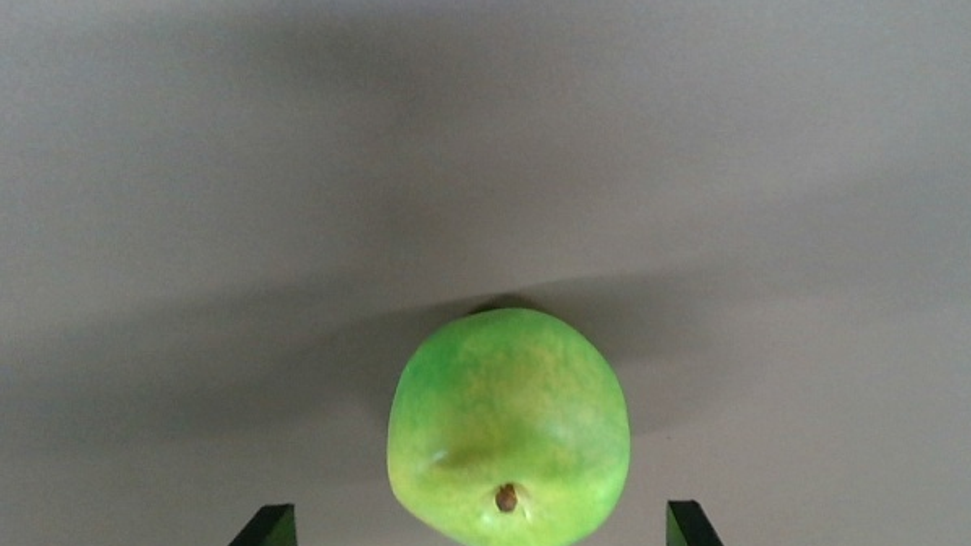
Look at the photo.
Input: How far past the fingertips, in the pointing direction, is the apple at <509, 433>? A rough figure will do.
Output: I'd say 2 cm.
